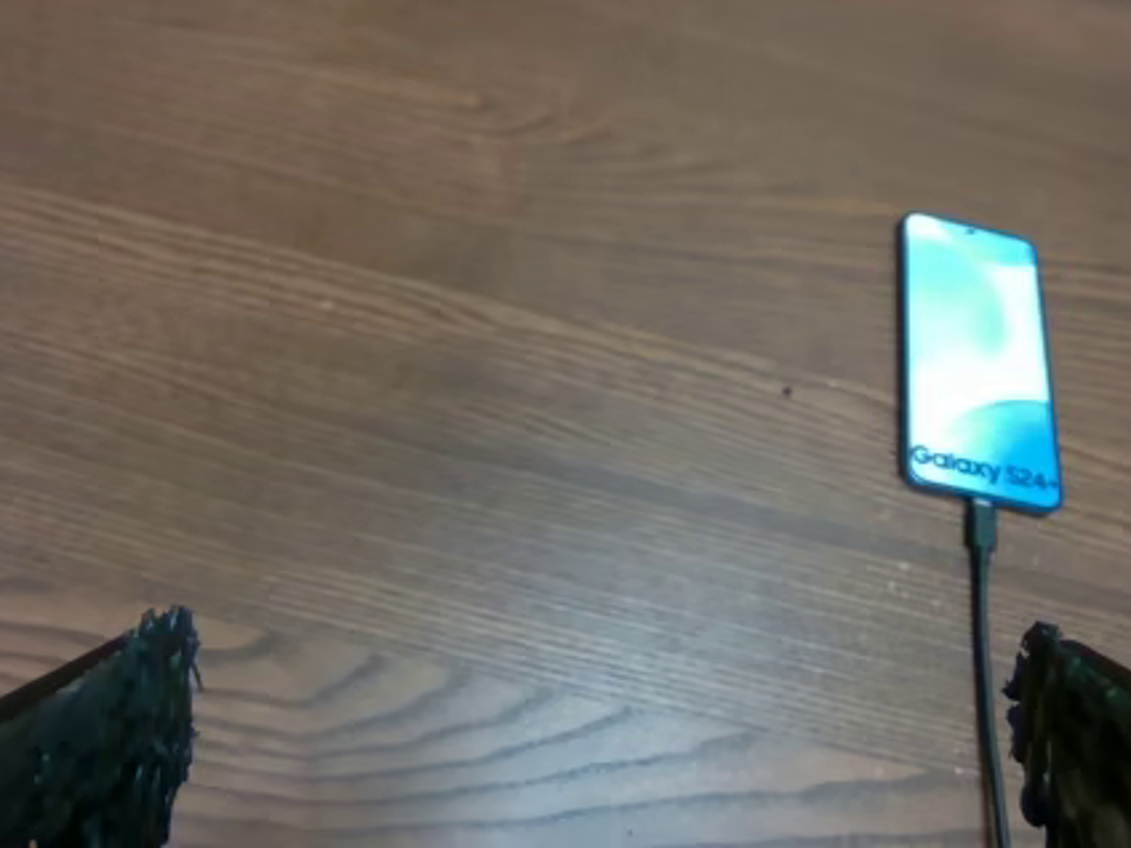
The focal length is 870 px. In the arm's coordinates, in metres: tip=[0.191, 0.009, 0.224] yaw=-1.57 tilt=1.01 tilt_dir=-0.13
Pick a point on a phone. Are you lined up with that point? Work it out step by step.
Phone: at (980, 446)
Where the gripper would land if lowered vertically: (464, 819)
Error right in the image ≈ 0.215 m
Error up in the image ≈ 0.155 m
Image right, in the arm's axes = (cos(yaw), sin(yaw)) = (cos(-1.57), sin(-1.57)) = (0.001, -1.000)
Image up, in the arm's axes = (-sin(yaw), cos(yaw)) = (1.000, 0.001)
Move = error right × image right + error up × image up = 0.215 × (0.001, -1.000) + 0.155 × (1.000, 0.001) = (0.155, -0.215) m
New position = tip + move = (0.191, 0.009) + (0.155, -0.215) = (0.346, -0.206) m
Distance to move = √(0.155² + (-0.215)²) = 0.265 m
Lined up (within 0.02 m)? 0.265 ≥ 0.02, so no
